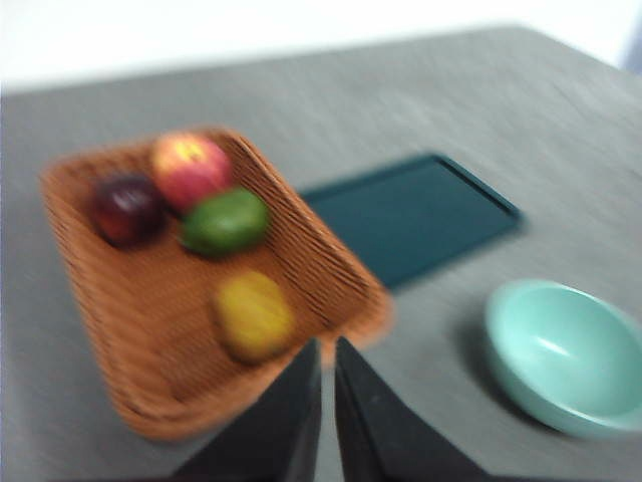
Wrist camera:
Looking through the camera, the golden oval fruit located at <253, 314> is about 0.328 meters away.
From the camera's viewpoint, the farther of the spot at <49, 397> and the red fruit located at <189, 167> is the red fruit located at <189, 167>.
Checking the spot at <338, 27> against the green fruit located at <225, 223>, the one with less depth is the green fruit located at <225, 223>.
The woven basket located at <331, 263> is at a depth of 0.374 meters.
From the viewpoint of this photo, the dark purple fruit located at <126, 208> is 0.390 meters away.
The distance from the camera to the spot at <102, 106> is 0.619 meters.
